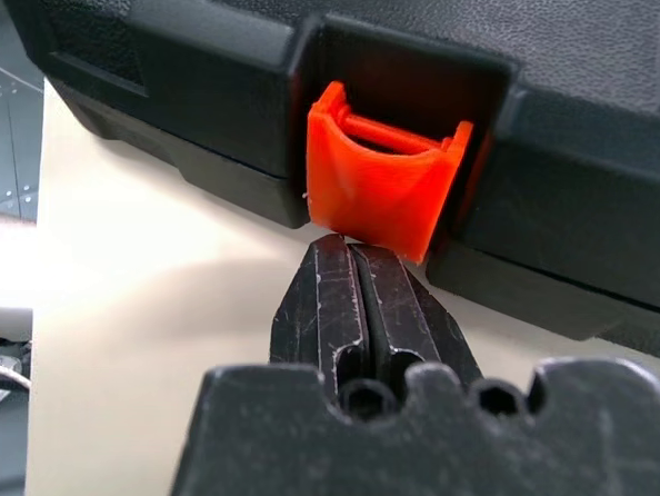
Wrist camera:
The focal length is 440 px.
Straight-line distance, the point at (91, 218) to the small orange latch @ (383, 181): 9.8 cm.
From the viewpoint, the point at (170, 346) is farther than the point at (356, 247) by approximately 2.0 cm.
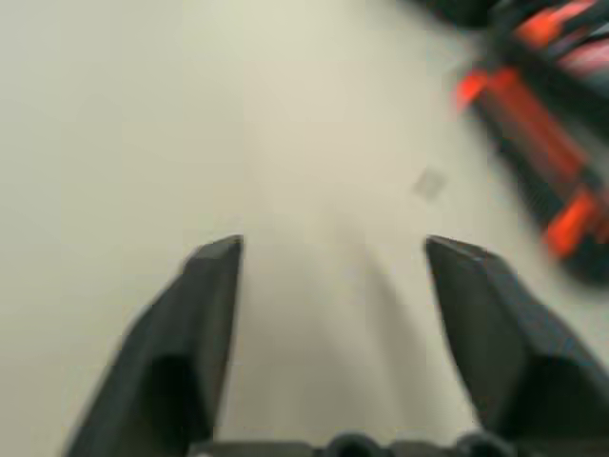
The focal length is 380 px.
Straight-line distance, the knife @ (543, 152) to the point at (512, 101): 3.7 cm.
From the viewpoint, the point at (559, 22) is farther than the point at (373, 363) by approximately 9.8 cm.
